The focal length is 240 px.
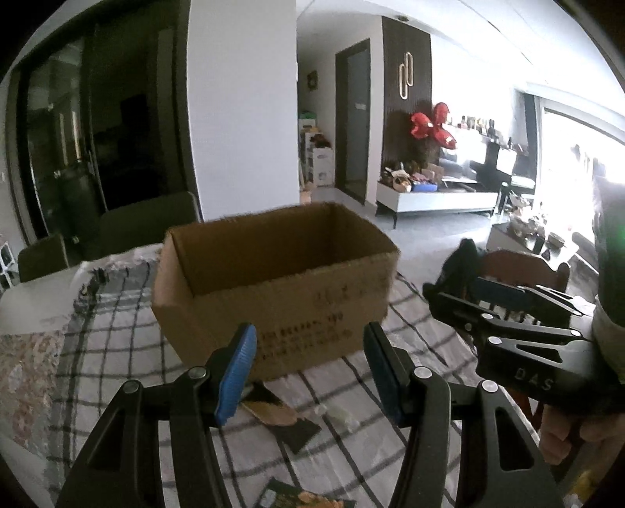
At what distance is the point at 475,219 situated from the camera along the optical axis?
2.602m

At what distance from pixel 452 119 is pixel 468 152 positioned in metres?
0.564

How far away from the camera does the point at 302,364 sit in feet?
0.861

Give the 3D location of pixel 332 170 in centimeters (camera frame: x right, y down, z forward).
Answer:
(34.5, -141.5, 338.7)

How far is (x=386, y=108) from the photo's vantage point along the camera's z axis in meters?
1.917

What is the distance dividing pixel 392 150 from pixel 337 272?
247.8 cm

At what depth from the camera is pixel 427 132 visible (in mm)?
2002

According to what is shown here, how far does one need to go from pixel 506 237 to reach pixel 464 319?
186.6cm

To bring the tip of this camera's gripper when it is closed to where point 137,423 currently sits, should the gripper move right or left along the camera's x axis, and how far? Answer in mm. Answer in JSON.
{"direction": "left", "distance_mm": 53}

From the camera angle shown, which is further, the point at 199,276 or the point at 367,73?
the point at 367,73

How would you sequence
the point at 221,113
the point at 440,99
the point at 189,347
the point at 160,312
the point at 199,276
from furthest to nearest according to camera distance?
the point at 440,99 > the point at 221,113 > the point at 199,276 > the point at 189,347 > the point at 160,312

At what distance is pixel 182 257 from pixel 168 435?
0.734ft

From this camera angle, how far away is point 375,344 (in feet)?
0.318

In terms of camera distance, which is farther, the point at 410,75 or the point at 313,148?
the point at 313,148

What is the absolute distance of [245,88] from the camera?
969 millimetres

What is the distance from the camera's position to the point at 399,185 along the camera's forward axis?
2027mm

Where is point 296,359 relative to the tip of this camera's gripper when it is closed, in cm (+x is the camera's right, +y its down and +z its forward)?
(-1.4, 6.8, 12.1)

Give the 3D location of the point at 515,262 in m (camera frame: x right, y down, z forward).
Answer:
(0.438, -0.006, 0.372)

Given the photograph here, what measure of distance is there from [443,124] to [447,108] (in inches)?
7.93

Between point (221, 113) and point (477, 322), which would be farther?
point (221, 113)

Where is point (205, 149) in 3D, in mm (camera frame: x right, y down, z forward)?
(-553, -617, 1083)

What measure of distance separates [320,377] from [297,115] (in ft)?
4.282

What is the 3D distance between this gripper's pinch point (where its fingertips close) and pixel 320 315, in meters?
0.091

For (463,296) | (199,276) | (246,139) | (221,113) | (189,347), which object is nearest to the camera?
(189,347)

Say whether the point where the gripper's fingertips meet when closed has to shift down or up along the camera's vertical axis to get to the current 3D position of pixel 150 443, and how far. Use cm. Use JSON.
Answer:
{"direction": "down", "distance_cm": 2.3}

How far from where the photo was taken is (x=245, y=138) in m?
1.127

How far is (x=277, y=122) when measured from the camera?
44.61 inches
